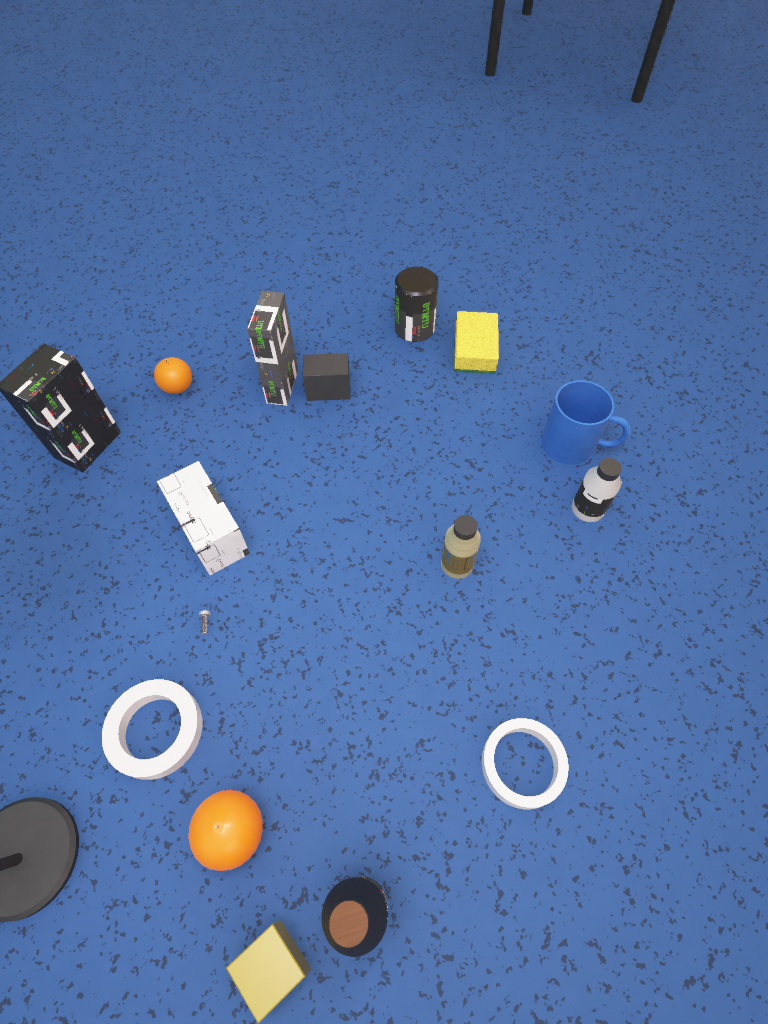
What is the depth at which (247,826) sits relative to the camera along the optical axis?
65.5 centimetres

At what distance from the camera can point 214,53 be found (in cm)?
166.8

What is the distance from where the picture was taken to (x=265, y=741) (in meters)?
0.759

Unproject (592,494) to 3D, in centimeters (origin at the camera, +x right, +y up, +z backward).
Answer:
(29.4, 2.5, -85.8)

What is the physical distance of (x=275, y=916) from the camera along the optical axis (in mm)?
666

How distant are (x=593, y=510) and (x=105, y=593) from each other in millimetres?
708

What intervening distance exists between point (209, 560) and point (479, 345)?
0.576m

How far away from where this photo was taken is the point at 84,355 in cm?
109.6

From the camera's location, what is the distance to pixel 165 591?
0.862 metres

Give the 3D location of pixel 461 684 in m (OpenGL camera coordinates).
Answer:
(0.101, -0.224, -0.793)

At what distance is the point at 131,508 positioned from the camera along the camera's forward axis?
932 mm

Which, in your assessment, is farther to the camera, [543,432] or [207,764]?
[543,432]

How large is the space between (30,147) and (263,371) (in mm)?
1022

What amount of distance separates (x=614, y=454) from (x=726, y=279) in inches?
20.15

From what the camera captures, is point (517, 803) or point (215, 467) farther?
point (215, 467)

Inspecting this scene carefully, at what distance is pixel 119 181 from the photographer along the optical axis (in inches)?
53.82

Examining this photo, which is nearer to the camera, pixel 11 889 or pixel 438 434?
pixel 11 889
